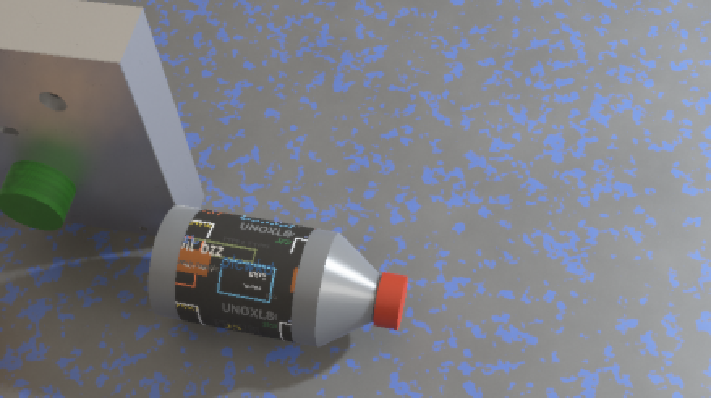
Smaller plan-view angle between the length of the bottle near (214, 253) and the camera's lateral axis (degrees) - 12°
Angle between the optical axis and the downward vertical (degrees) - 33°
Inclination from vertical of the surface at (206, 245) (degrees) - 85°
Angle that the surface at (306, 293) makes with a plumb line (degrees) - 57°
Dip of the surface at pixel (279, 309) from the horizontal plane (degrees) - 55°
